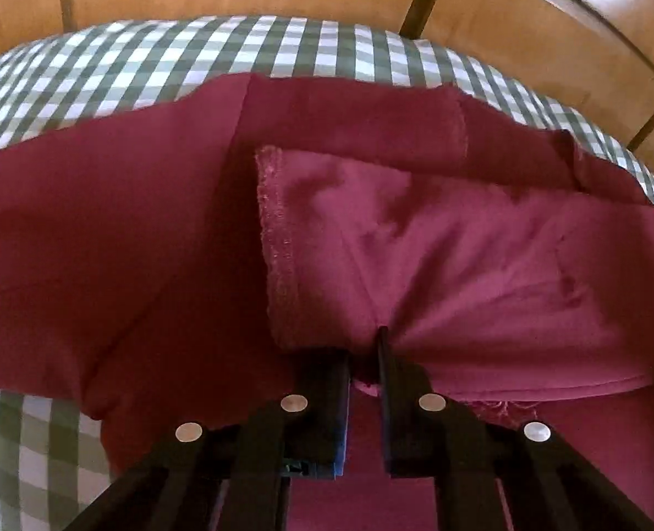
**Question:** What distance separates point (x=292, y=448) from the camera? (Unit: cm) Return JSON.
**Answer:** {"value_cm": 7.1}

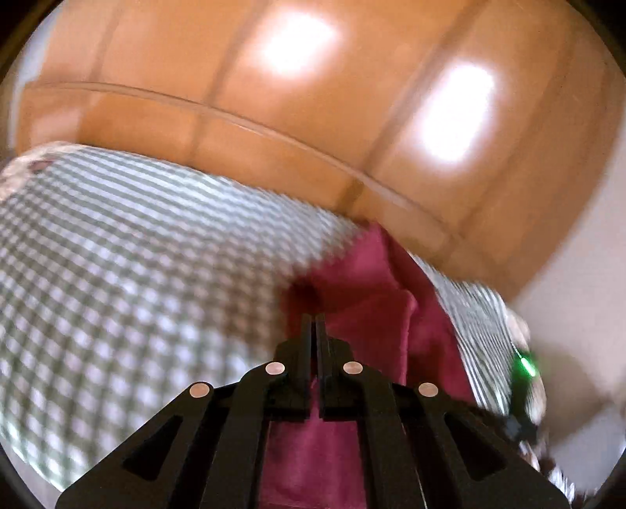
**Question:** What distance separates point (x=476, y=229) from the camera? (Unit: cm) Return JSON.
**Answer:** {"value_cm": 65.2}

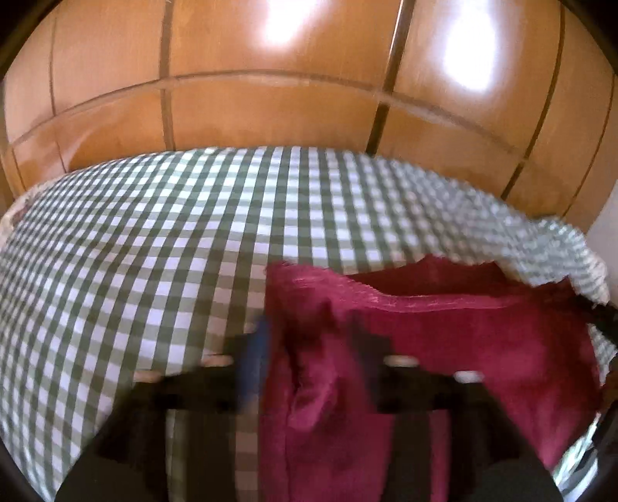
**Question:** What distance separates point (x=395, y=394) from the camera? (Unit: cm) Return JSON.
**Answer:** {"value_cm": 6.1}

